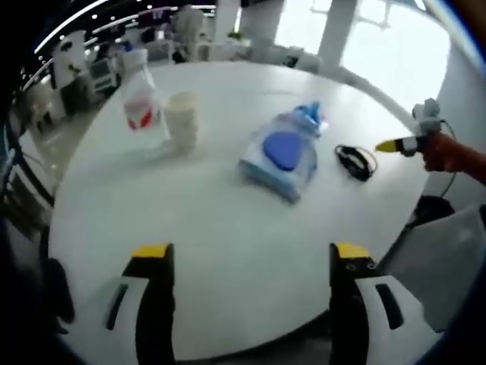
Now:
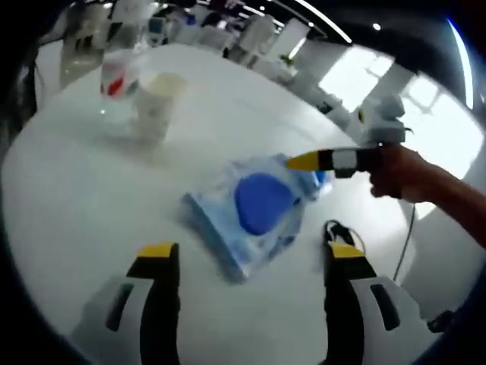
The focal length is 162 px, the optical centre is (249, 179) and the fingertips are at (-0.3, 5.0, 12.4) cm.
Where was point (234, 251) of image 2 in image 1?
[286, 182]
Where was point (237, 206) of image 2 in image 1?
[270, 159]
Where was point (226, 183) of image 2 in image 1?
[255, 147]
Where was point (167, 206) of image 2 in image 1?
[228, 178]
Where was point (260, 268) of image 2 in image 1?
[306, 189]
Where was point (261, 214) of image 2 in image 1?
[289, 157]
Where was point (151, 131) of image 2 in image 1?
[189, 138]
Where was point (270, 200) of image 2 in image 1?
[289, 146]
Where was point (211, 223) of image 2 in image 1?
[265, 171]
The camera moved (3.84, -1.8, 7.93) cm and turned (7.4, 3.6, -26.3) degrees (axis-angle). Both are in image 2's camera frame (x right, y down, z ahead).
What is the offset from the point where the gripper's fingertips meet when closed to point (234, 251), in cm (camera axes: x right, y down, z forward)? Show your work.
Match in image 1: (286, 182)
Lens distortion: too large to triangulate
Estimated depth: about 14.5 cm
Right of the camera: about -1.4 cm
Down from the camera: about 7.0 cm
Offset = (right, down, depth) - fingertips = (-1.4, 7.0, 14.5) - (-0.3, 5.0, 12.4) = (-1.1, 2.0, 2.1) cm
Would closing now pinch that exact spot? no
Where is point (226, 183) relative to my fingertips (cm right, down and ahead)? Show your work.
Match in image 1: (255, 147)
Lens distortion: small
With the camera's turn undone = (255, 147) rotated by (-7.4, -3.6, 26.3) degrees = (254, 171)
Disparity in x = 254 - 226 = 28 px
Pixels from centre = 254 - 249 = 5 px
Depth = (focal length * move right - pixels from centre * move ahead) / disparity = (162 * 3.84 - 5 * 7.93) / 28 = (622.08 - 39.65) / 28 = 582.43 / 28 = 20.8 cm
Right of the camera = (x - centre x) * depth / focal length = (226 - 249) * 20.8 / 162 = -3.0 cm
Down from the camera = (y - centre y) * depth / focal length = (183 - 179) * 20.8 / 162 = 0.5 cm
Offset = (right, down, depth) - fingertips = (-3.0, 0.5, 20.8) - (-0.3, 5.0, 12.4) = (-2.7, -4.5, 8.4) cm
Would closing now pinch that exact spot? no
